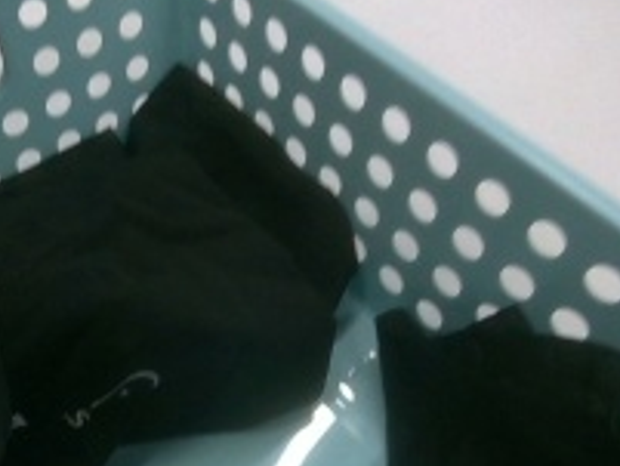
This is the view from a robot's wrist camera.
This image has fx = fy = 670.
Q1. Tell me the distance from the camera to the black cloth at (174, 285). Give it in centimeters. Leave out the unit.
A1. 15.2

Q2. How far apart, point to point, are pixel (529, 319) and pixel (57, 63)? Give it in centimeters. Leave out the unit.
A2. 14.9

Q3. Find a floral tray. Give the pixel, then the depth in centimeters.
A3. Can't see any floral tray.

